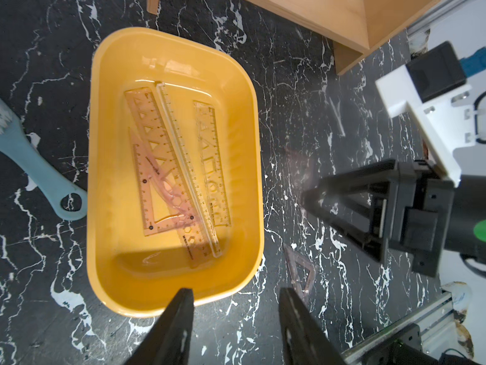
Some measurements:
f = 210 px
**What move in the gripper's own frame would carry the fingertips to the storage box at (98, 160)?
Options: right by 11.6 centimetres / up by 2.4 centimetres / forward by 10.0 centimetres | left by 11.6 centimetres / up by 2.4 centimetres / forward by 10.0 centimetres | left by 11.6 centimetres / down by 2.4 centimetres / forward by 10.0 centimetres | right by 11.6 centimetres / down by 2.4 centimetres / forward by 10.0 centimetres**
left by 11.6 centimetres / up by 2.4 centimetres / forward by 10.0 centimetres

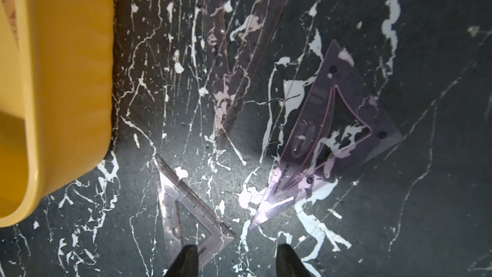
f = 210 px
**What move in the gripper's own frame would carry the fingertips to the set squares at (359, 98)?
Options: left by 7.2 centimetres / down by 5.0 centimetres / forward by 6.0 centimetres | right by 7.2 centimetres / down by 5.0 centimetres / forward by 6.0 centimetres | left by 7.2 centimetres / up by 5.0 centimetres / forward by 6.0 centimetres | right by 7.2 centimetres / up by 5.0 centimetres / forward by 6.0 centimetres**
right by 7.2 centimetres / up by 5.0 centimetres / forward by 6.0 centimetres

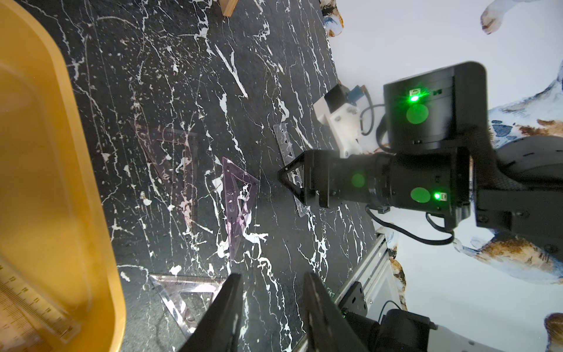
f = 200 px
**What move in the gripper's own frame would carry the fingertips to the faint purple set square at (170, 159)?
Options: right by 11.7 centimetres / up by 0.1 centimetres / forward by 14.1 centimetres | left by 11.7 centimetres / up by 0.1 centimetres / forward by 14.1 centimetres**
left by 11.7 centimetres / up by 0.1 centimetres / forward by 14.1 centimetres

